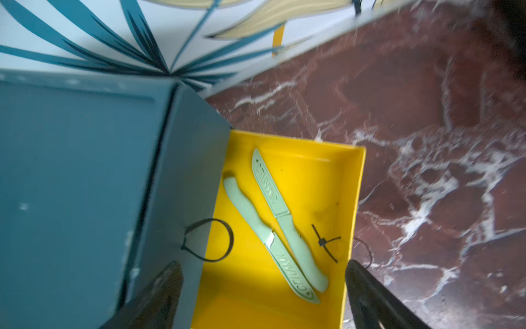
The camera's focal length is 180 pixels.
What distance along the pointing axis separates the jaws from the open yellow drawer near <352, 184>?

8.0 cm

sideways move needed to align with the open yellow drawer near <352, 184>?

Right by 8.2 cm

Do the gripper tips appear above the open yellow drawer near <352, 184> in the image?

No

